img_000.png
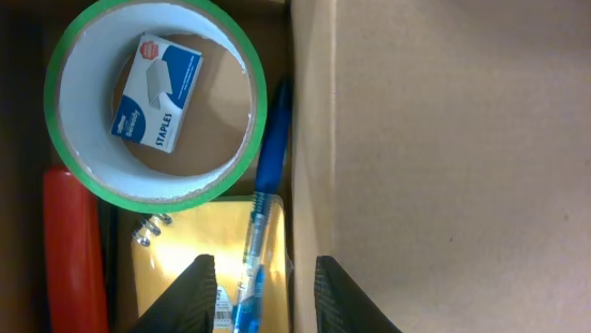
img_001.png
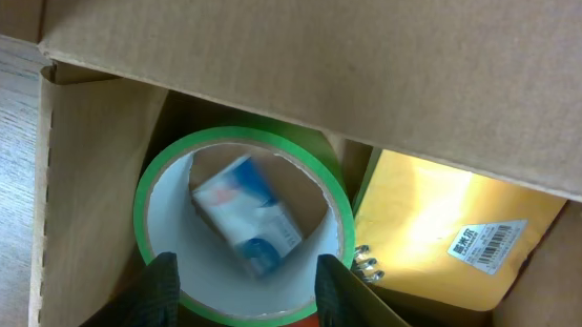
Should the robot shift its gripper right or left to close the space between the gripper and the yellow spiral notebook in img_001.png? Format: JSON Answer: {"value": "right"}
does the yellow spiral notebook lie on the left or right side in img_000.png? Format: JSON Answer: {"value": "left"}
